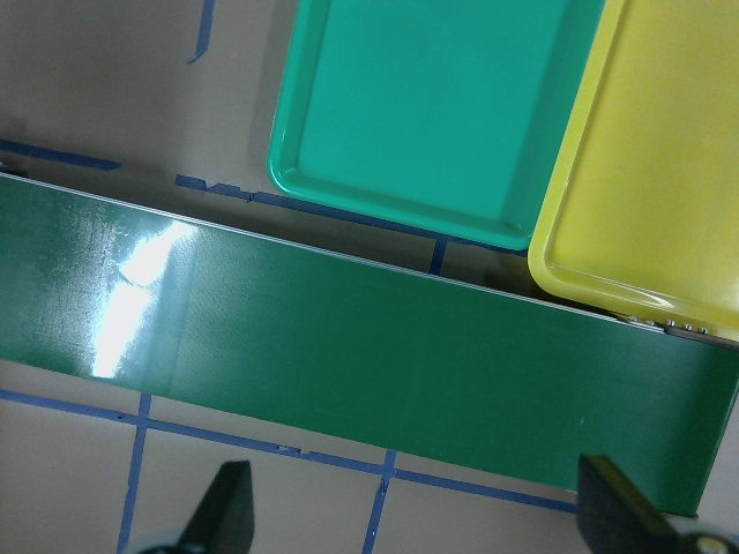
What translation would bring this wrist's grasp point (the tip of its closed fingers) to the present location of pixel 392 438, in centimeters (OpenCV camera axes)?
(0.5, 7.6, 28.7)

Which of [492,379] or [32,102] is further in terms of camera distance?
[32,102]

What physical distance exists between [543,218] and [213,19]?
33.4 centimetres

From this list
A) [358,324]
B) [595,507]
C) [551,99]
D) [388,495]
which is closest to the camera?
[595,507]

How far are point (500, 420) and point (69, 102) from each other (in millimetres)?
469

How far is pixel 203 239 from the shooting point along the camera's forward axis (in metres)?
0.425

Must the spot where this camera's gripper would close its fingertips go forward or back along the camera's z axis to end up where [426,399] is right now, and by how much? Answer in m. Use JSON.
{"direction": "forward", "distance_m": 0.282}

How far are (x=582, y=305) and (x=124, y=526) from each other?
1.646 feet

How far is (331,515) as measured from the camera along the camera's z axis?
1.764 ft

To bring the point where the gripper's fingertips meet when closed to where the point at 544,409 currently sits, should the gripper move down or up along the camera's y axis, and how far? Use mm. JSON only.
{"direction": "down", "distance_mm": 51}

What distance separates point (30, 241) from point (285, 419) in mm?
250

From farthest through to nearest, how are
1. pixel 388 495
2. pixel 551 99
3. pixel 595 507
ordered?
pixel 388 495 > pixel 551 99 > pixel 595 507

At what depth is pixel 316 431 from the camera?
17.61 inches

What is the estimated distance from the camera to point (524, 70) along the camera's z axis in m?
0.468

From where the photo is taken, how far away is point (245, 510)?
139 millimetres

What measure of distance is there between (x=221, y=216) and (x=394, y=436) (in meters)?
0.250

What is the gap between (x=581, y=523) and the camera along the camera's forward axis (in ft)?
0.471

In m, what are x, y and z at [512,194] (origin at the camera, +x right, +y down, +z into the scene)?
(0.126, -0.075, 0.484)

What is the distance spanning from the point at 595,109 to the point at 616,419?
267mm

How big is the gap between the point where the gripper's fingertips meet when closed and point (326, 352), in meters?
0.282

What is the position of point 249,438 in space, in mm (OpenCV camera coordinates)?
(-119, 158, 526)

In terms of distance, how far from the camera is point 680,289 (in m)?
0.494

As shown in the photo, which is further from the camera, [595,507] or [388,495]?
[388,495]

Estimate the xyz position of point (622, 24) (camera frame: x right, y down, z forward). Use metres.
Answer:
(0.215, -0.216, 0.458)

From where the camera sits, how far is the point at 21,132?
0.485 m

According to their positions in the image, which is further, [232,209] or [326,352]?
[232,209]

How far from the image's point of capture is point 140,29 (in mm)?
468
